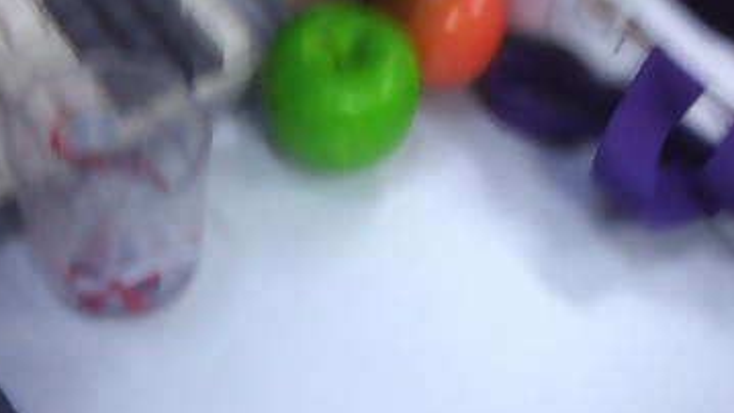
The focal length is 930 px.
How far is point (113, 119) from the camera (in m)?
0.414
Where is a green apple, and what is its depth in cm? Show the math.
Pixel: (344, 64)
Opposite edges: (341, 5), (341, 168)
Size in pixels = 168 - 5 = 163 px
Actual size ≈ 8.0 cm
Distance = focal length × actual size / size in pixels = 930 × 8.0 / 163 = 45.6 cm
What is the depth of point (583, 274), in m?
0.483
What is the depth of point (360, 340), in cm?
44.0
